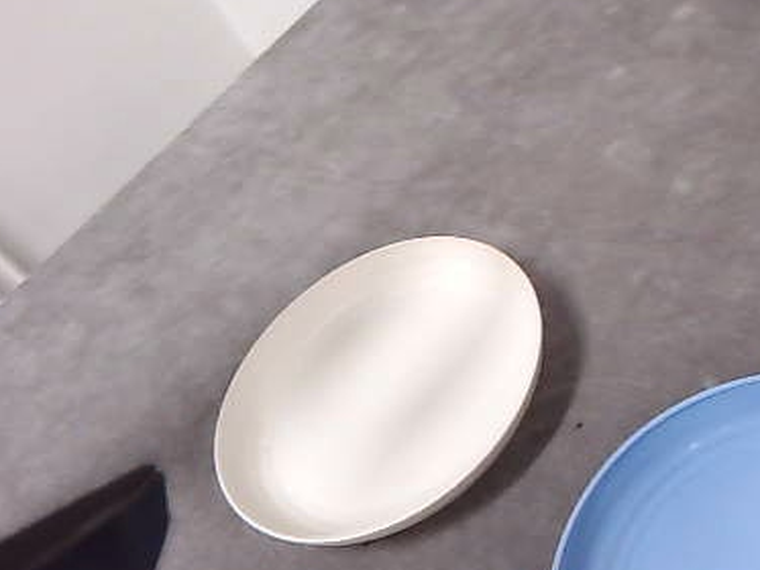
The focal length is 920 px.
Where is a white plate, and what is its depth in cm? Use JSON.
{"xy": [386, 387], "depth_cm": 52.3}
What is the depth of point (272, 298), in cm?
63.2
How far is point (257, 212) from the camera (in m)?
0.71
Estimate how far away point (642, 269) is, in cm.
51.1
